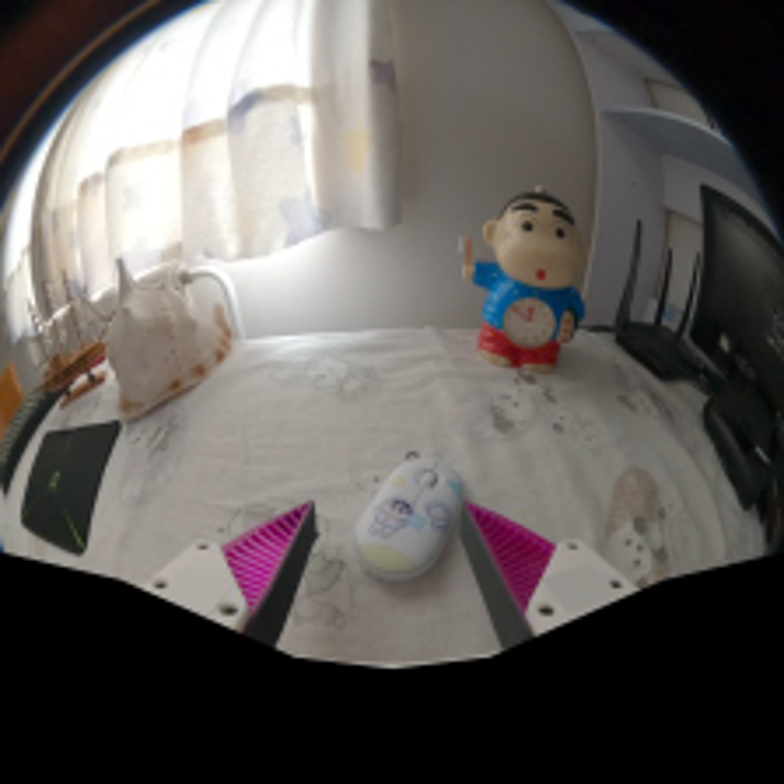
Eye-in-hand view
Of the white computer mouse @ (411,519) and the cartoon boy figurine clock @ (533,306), the white computer mouse is less tall.
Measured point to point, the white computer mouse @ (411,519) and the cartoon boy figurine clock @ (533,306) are 0.27 metres apart.
